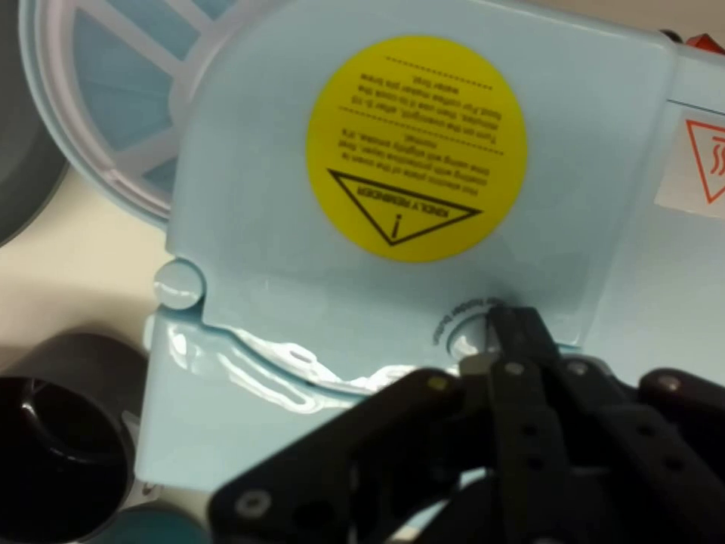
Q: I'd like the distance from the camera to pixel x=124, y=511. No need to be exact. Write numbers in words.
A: forty-three centimetres
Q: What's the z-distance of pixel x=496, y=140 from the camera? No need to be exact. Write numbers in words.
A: sixteen centimetres
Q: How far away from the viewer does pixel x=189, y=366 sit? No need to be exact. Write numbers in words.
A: eighteen centimetres
